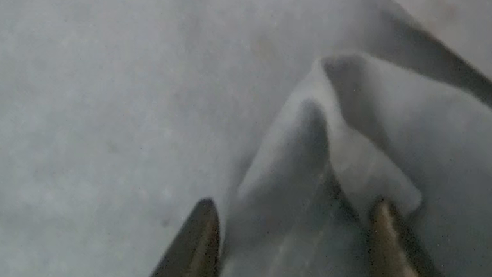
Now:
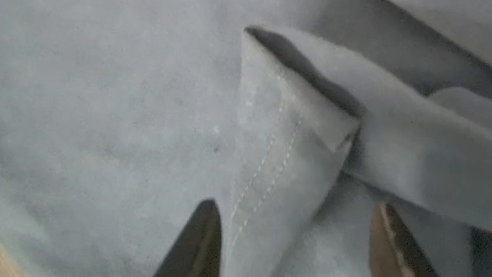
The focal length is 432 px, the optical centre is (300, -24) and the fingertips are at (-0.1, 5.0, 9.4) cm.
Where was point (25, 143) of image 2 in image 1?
out of view
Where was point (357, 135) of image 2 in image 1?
[415, 216]
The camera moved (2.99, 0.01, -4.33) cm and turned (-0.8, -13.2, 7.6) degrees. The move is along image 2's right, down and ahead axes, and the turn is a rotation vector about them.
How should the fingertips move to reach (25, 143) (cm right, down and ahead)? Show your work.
In image 1: out of view, so can't triangulate
Depth by eye ≈ 19.3 cm
Right of the camera ≈ -12.3 cm
Down from the camera ≈ 7.0 cm
From the fingertips = (right, down, depth) − fingertips = (-12.3, 7.0, 19.3) − (-0.1, 5.0, 9.4) = (-12.2, 2.0, 9.9) cm
Between the fingers? no
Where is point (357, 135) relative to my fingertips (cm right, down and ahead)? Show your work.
In image 1: (415, 216)
Lens distortion: small
With the camera's turn undone = (415, 216) rotated by (0.8, 13.2, -7.6) degrees = (564, 207)
Disparity in x = 564 − 357 = 207 px
Pixels from centre = 564 − 300 = 264 px
Depth = (focal length × move right − pixels from centre × move ahead) ÷ disparity = (432 × 2.99 − 264 × (-4.33)) ÷ 207 = (1291.68 − (-1143.12)) ÷ 207 = 2434.8 ÷ 207 = 11.8 cm
Right of the camera ≈ 1.6 cm
Down from the camera ≈ 4.0 cm
From the fingertips = (right, down, depth) − fingertips = (1.6, 4.0, 11.8) − (-0.1, 5.0, 9.4) = (1.7, -1.0, 2.4) cm
Between the fingers? no
